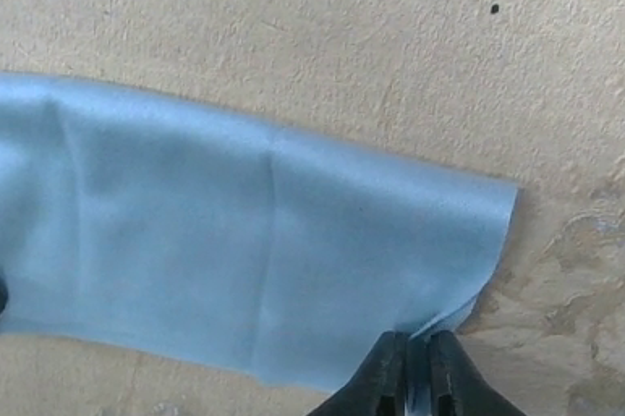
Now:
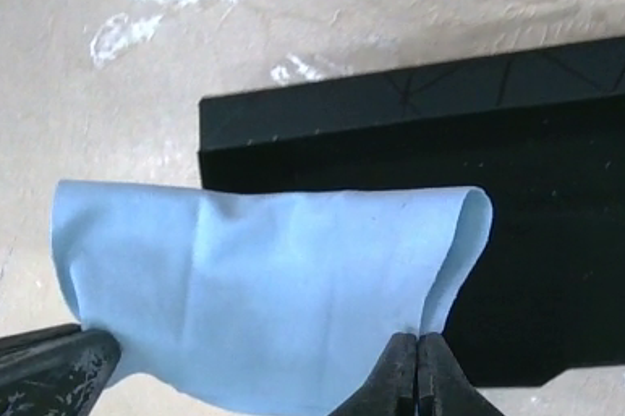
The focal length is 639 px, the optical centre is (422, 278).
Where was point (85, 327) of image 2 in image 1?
moved
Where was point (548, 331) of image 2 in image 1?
out of view
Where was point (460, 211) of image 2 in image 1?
moved
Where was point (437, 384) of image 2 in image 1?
on the gripper
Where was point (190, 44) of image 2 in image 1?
out of view
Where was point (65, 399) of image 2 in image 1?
moved
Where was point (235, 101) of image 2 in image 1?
out of view
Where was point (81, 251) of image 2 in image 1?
moved
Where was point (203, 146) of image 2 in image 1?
out of view
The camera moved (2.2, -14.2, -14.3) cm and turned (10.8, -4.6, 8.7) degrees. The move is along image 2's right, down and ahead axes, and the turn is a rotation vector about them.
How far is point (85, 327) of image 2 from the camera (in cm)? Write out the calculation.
In image 1: it moved, so can't triangulate
Depth by eye ≈ 17.6 cm
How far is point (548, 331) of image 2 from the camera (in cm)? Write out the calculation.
In image 1: out of view, so can't triangulate
Depth by eye ≈ 21.4 cm
